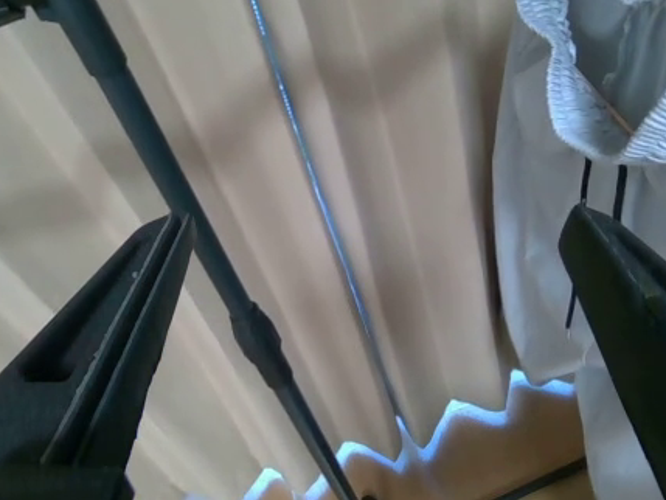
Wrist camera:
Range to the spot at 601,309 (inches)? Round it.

5 in.

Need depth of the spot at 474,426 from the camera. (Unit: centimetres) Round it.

112 cm.

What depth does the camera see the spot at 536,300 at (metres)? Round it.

0.62 m.

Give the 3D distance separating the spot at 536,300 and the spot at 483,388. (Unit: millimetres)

500 mm.

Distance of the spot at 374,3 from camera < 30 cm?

No.

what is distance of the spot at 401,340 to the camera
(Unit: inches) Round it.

36 in.

